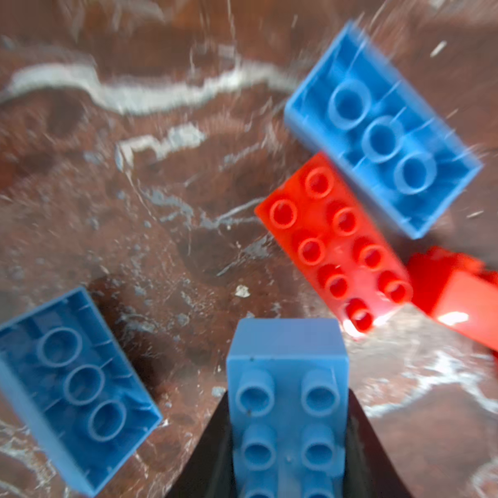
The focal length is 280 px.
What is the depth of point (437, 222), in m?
0.125
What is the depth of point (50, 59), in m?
0.107
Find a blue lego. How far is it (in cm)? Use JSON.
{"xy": [54, 360], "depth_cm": 10.3}
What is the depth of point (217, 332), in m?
0.128
